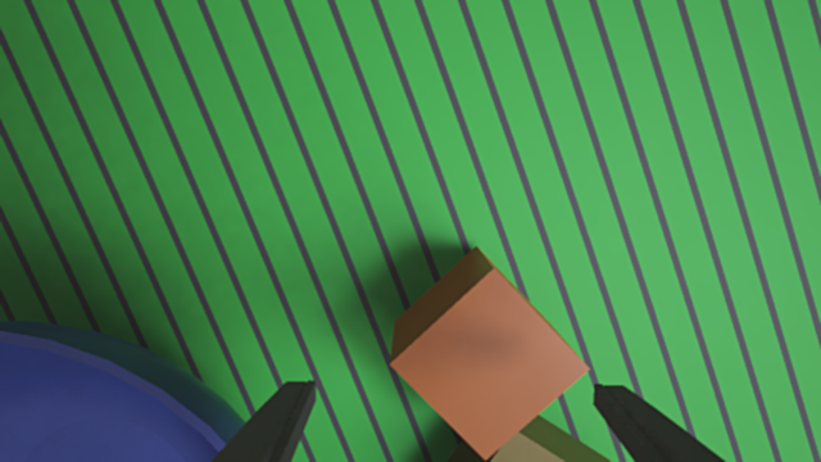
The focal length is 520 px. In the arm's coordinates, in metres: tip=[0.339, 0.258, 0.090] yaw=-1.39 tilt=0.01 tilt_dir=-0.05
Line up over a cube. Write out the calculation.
Cube: pixel (482, 354)
Going straight down, the gripper lands at: (446, 347)
Error right in the image ≈ 0.011 m
Error up in the image ≈ -0.003 m
Image right, in the arm's axes = (cos(yaw), sin(yaw)) = (cos(-1.39), sin(-1.39)) = (0.180, -0.984)
Image up, in the arm's axes = (-sin(yaw), cos(yaw)) = (0.984, 0.180)
Move = error right × image right + error up × image up = 0.011 × (0.180, -0.984) + (-0.003) × (0.984, 0.180) = (-0.001, -0.011) m
Target = tip + move = (0.339, 0.258) + (-0.001, -0.011) = (0.338, 0.247) m
Distance to move = √((-0.001)² + (-0.011)²) = 0.011 m
Lined up before the move (within 0.02 m)? 0.011 < 0.02, so yes
